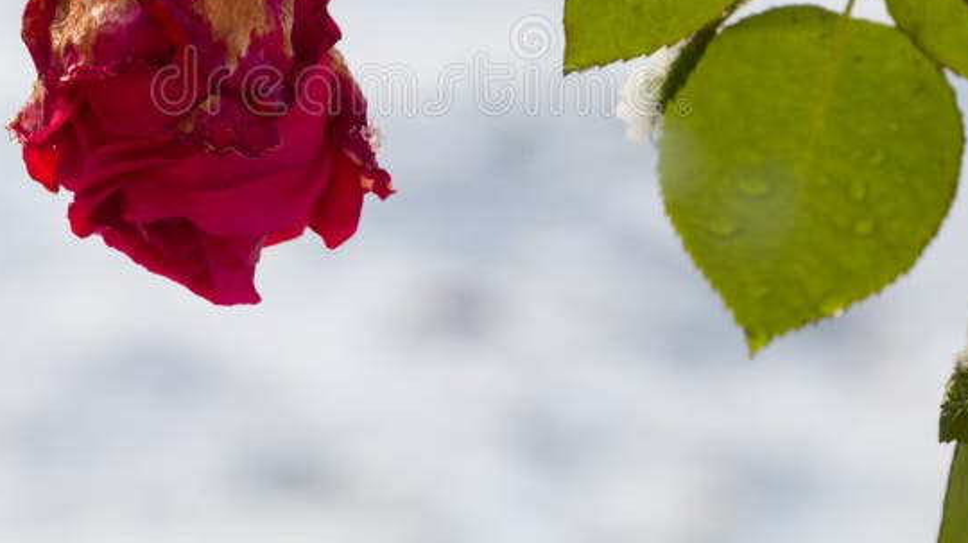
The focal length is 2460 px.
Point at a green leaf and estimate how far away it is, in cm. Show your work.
Pixel: (807, 162)
Opposite edges: (746, 337), (868, 22)
Apparent size = √((868 − 746)² + (337 − 22)²) = 338 px
Actual size ≈ 4.6 cm
Depth = focal length × actual size ÷ apparent size = 2460 × 4.6 ÷ 338 = 33.5 cm
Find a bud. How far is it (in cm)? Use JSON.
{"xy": [190, 63], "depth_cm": 27.6}
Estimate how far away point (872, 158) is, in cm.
33.7
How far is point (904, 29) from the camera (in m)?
0.340
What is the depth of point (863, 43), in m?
0.339
